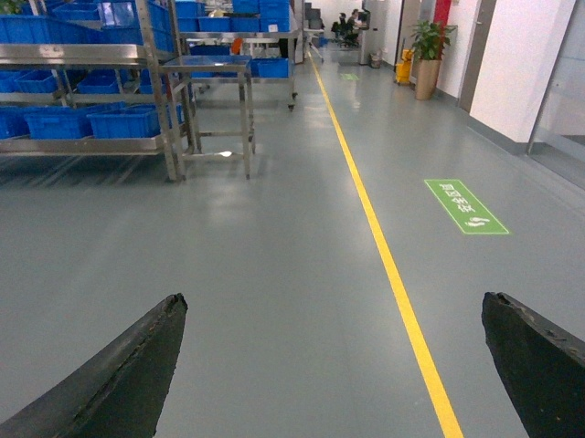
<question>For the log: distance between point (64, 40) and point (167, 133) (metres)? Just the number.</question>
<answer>0.79</answer>
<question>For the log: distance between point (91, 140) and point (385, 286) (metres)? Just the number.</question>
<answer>2.02</answer>
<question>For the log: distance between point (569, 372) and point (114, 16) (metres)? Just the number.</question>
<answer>3.06</answer>
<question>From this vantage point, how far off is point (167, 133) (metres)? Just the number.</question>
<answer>2.49</answer>
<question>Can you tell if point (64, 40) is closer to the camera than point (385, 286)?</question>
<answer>No</answer>
